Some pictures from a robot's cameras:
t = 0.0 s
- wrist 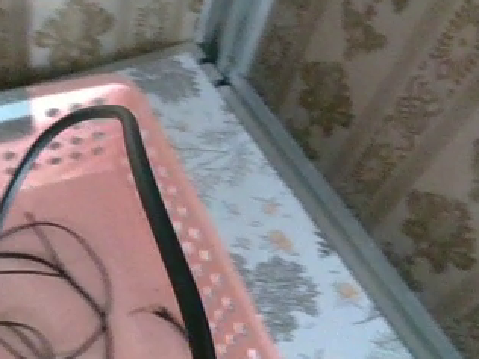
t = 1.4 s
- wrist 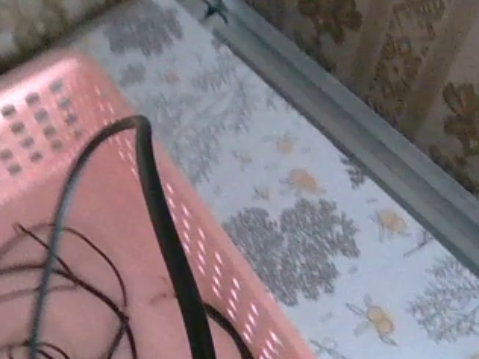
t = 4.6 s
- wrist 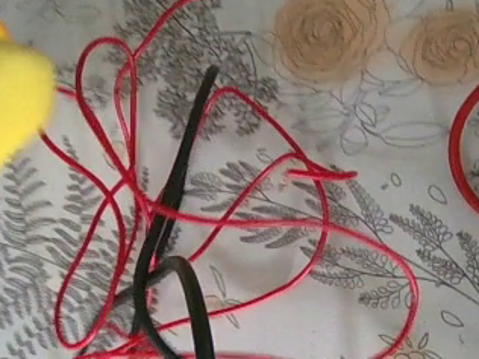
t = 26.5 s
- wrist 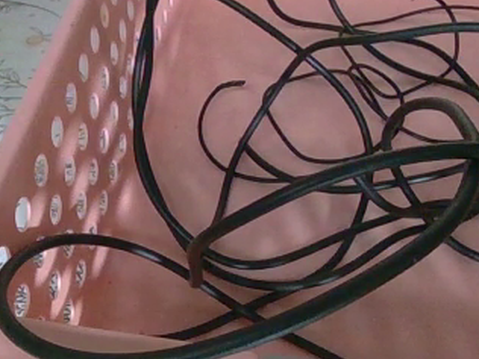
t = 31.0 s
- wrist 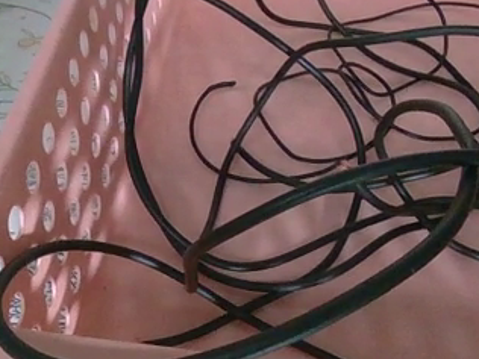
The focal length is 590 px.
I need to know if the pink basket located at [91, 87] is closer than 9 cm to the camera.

No

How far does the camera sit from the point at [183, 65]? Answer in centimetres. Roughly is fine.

29

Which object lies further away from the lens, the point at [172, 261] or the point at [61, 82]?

point at [172, 261]

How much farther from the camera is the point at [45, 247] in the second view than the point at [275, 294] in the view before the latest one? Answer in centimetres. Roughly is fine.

14

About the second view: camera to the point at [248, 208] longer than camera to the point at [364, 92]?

No

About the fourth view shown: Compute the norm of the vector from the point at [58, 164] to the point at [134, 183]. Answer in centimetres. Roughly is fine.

7

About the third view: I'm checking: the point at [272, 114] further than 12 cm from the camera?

Yes

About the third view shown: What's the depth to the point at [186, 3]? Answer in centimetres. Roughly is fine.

23

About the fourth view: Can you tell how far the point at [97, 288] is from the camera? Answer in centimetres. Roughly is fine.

20

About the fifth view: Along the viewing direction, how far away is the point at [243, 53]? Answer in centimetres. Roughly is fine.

30

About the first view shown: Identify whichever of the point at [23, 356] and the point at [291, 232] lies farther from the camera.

point at [291, 232]

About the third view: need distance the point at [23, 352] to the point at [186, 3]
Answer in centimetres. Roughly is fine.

15

